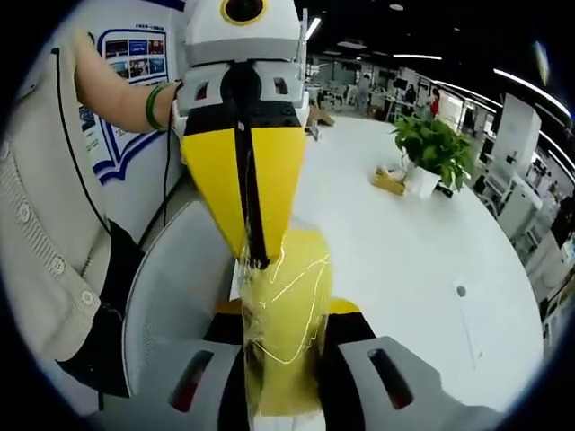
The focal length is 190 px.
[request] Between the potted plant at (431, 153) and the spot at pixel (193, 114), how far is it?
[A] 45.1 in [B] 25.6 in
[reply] B
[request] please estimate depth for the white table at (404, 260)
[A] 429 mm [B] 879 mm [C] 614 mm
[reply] A
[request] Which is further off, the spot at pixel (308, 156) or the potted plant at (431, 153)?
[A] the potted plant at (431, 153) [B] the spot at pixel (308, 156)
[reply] B
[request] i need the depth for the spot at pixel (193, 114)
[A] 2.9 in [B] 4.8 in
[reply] A
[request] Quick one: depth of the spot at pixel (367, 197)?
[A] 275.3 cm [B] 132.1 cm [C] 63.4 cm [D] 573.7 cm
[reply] C
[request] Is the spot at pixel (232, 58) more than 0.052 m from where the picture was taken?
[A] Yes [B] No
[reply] A
